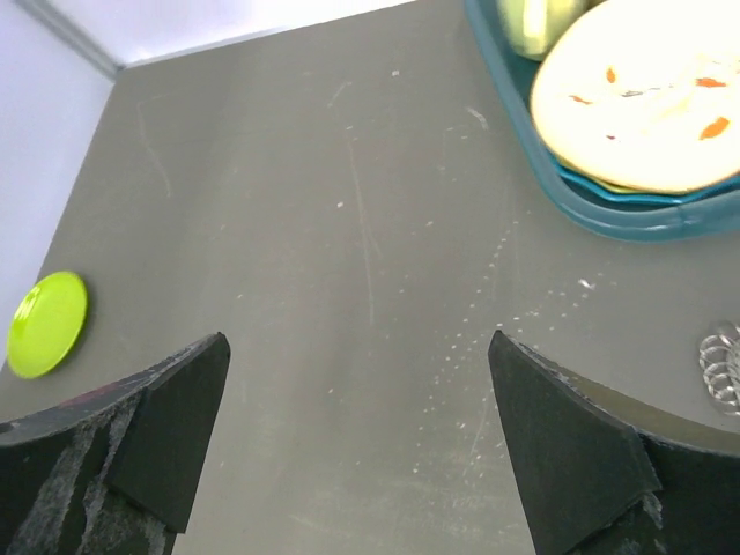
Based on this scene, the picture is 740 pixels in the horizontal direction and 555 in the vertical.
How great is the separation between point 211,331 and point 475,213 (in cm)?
33.0

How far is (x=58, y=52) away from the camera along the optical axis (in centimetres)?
76.7

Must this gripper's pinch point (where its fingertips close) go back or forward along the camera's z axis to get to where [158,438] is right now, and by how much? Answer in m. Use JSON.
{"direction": "back", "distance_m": 0.050}

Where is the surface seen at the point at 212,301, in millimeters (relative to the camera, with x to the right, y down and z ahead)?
(-192, 24, 550)

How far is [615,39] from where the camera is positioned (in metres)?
0.410

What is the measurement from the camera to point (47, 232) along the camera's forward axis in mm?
750

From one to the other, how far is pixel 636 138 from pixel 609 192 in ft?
0.171

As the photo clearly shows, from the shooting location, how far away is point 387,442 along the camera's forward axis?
41.2 centimetres

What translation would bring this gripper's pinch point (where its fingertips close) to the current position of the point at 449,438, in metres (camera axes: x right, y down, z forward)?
(0.073, 0.117, 0.244)

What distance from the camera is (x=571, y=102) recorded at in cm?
41.6

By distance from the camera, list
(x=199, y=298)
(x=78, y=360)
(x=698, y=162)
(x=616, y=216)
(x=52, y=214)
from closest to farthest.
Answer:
1. (x=616, y=216)
2. (x=698, y=162)
3. (x=199, y=298)
4. (x=78, y=360)
5. (x=52, y=214)

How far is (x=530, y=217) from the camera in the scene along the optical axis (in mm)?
433

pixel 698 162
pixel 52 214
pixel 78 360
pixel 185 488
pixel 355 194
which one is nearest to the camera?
pixel 185 488

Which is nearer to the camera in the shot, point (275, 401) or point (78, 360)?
point (275, 401)

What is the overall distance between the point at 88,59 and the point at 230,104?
14.29 inches

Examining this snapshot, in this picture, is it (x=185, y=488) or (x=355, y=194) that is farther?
(x=355, y=194)

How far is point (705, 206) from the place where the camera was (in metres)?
0.302

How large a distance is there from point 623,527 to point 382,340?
37.6cm

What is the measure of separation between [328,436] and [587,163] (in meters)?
0.342

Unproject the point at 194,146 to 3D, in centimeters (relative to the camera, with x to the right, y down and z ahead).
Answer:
(-25.8, -19.9, 66.5)

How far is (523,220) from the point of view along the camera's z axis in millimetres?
435

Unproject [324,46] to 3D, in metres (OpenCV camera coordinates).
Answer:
(-0.064, -0.329, 0.632)

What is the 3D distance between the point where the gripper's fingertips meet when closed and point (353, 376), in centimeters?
30.7

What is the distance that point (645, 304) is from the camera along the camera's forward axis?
0.370 meters

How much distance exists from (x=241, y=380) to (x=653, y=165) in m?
0.445

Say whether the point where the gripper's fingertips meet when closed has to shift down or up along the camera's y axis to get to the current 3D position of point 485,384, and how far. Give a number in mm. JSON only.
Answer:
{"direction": "down", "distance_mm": 70}

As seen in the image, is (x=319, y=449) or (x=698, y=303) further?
(x=319, y=449)
